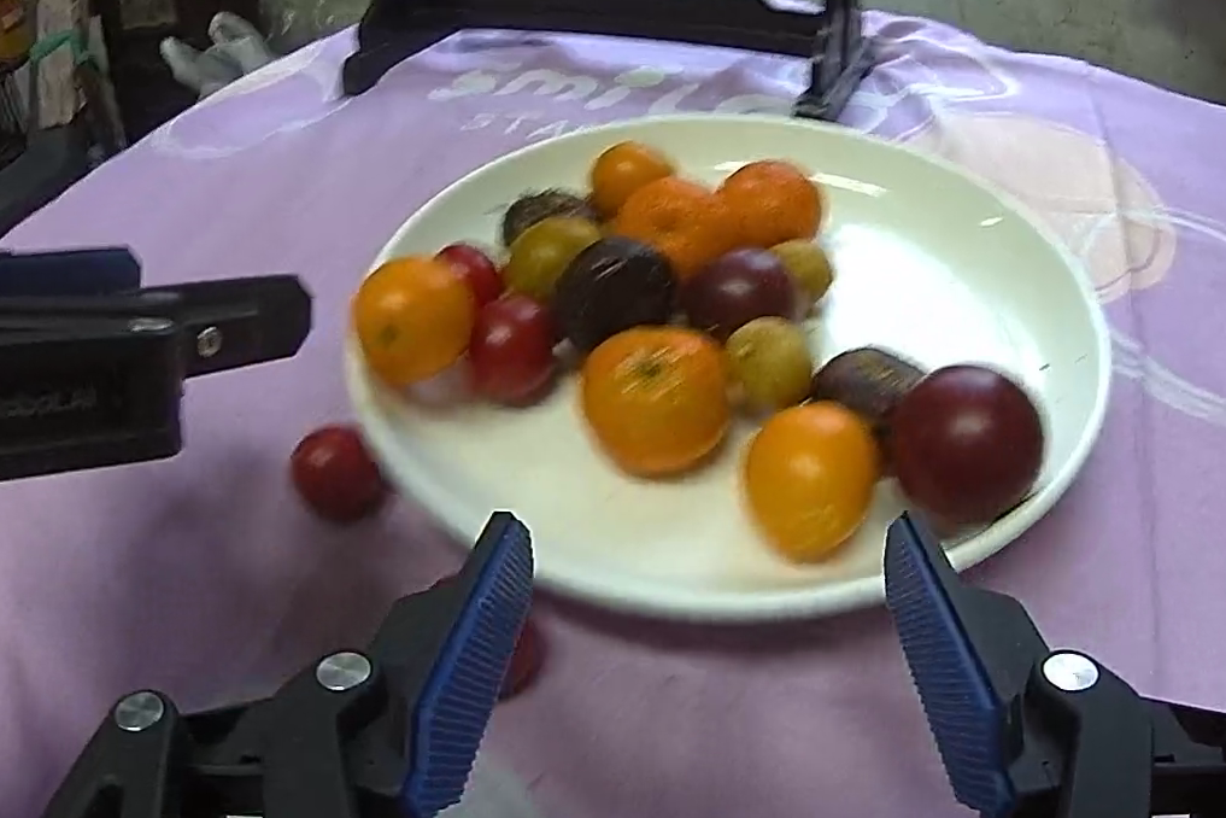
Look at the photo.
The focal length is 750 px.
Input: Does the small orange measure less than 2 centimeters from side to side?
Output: no
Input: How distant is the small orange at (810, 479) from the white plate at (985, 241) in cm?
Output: 15.7
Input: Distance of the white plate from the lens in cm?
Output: 28.5
